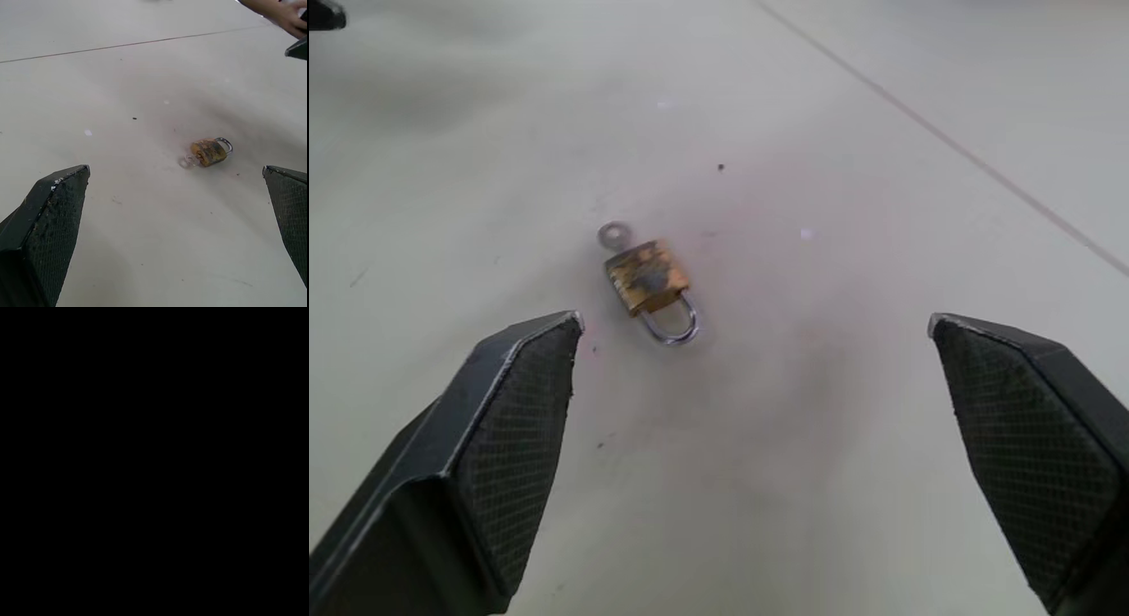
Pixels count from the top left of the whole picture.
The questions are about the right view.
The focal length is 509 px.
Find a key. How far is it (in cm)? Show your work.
Position in the image: (613, 234)
Endpoints: (597, 236), (631, 236)
Apparent size = 631 - 597 = 34 px
Actual size: about 1.4 cm
Depth = focal length * actual size / apparent size = 509 * 1.4 / 34 = 21.0 cm
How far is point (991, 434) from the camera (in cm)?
8.0
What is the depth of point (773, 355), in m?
0.176
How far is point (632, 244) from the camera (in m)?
0.207
